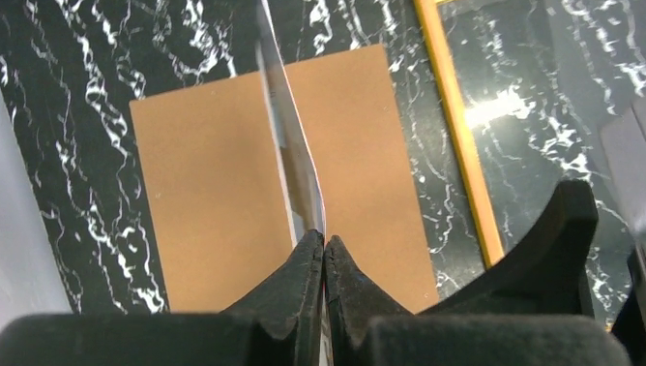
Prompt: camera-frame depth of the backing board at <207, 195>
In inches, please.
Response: approx. 19.1 in

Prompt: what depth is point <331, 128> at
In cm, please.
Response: approx. 47.6 cm

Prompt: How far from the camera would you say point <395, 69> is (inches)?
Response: approx. 18.7 in

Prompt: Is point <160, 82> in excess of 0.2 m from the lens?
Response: yes

